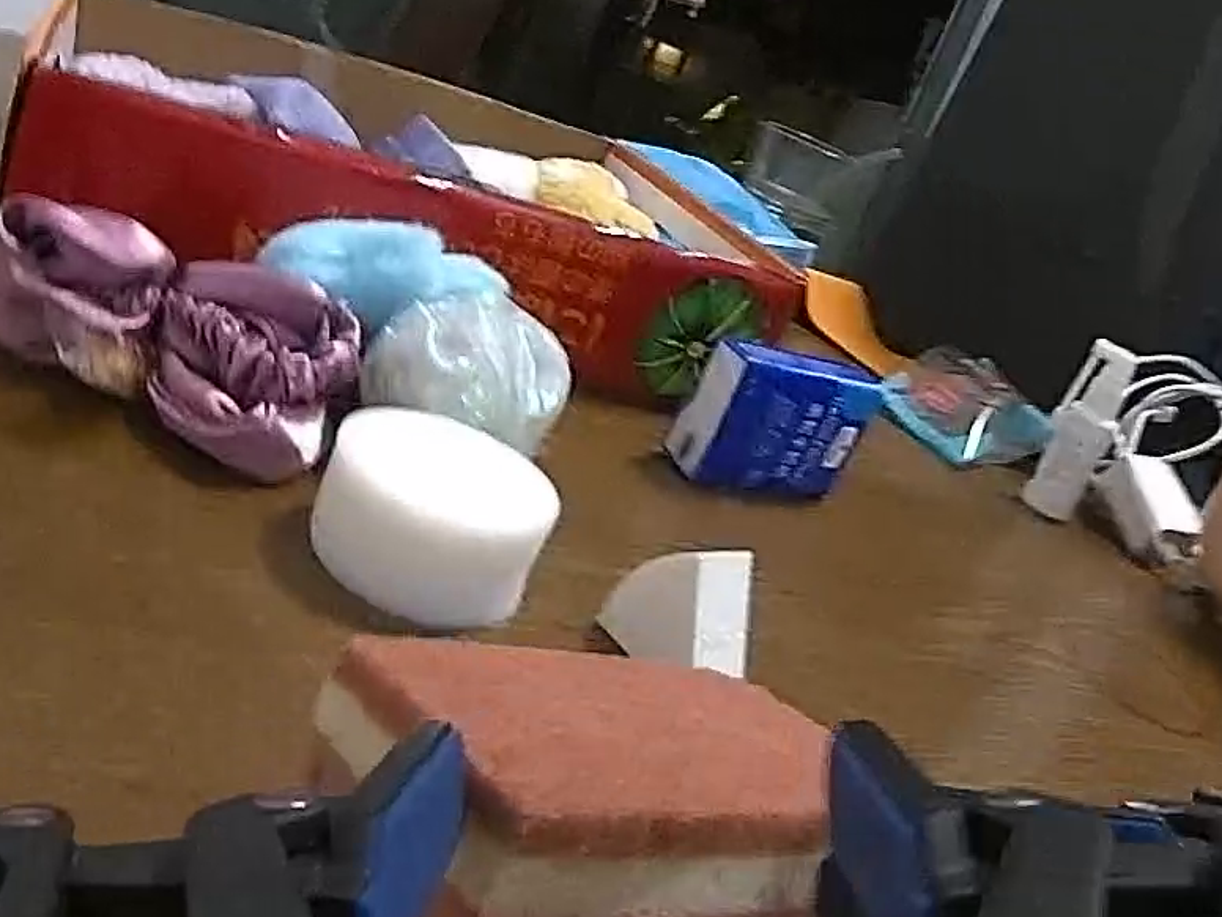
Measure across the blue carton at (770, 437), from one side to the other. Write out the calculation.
True size ≈ 5.8 cm
Edge pixels: (757, 495), (790, 352)
Apparent size = √((790 − 757)² + (495 − 352)²) = 147 px
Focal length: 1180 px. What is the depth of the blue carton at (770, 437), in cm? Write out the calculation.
Depth = focal length × true size / apparent size = 1180 × 5.8 / 147 = 46.6 cm
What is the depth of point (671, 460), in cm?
45.1
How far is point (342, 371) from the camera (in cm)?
33.0
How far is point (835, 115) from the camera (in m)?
3.824
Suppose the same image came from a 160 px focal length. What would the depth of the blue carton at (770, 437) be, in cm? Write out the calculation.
Depth = focal length × true size / apparent size = 160 × 5.8 / 147 = 6.3 cm
